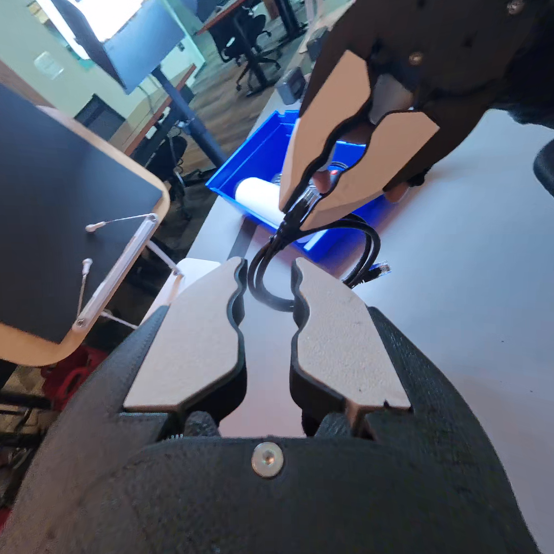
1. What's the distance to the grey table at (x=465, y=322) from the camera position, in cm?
It's about 28.1cm away.
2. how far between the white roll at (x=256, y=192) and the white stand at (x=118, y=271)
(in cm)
About 26.3cm, straight-line.
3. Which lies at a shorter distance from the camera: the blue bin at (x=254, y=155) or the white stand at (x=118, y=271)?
The white stand sits closer.
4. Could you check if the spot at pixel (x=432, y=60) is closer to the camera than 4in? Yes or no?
No.
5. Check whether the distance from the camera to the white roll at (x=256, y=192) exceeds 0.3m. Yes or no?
Yes.
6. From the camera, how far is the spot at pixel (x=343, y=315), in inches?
The camera is 3.6in from the spot at pixel (x=343, y=315).
